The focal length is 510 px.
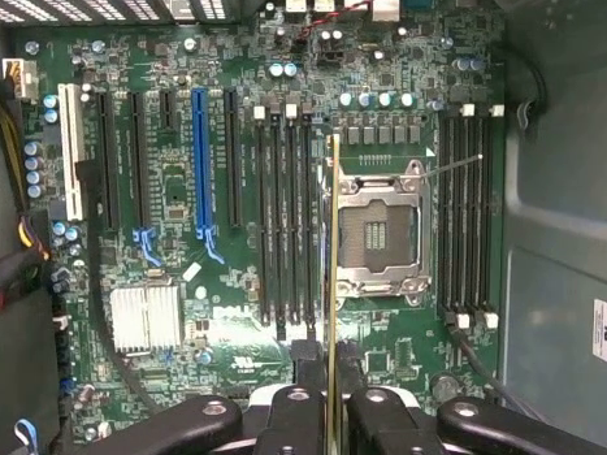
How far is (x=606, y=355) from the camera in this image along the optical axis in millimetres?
267

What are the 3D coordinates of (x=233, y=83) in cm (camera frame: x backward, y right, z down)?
(-33.7, -4.7, -9.6)

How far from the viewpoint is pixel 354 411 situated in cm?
10.9

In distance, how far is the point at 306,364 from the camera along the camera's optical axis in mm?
138

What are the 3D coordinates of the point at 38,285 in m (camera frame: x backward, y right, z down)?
(-0.319, -0.167, 0.036)

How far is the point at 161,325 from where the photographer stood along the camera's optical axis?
351 mm

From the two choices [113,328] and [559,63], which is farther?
[113,328]

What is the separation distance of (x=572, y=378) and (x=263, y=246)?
20.4cm

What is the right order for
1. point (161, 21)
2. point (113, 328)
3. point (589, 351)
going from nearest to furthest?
point (589, 351), point (161, 21), point (113, 328)

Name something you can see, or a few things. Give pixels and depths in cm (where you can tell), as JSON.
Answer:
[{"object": "silver heatsink", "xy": [147, 319], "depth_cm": 35.0}, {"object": "square silver processor socket", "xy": [377, 238], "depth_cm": 36.0}, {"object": "ram", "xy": [333, 261]}, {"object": "blue expansion socket", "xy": [199, 164], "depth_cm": 33.5}]

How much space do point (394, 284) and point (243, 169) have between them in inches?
5.22

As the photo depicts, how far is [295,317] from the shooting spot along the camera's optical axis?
36.3cm

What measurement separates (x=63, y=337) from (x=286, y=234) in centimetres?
16.8

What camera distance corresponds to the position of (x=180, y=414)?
0.329 ft

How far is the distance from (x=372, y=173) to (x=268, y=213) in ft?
0.253

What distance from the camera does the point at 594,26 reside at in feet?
0.849

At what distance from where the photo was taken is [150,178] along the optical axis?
34.2cm
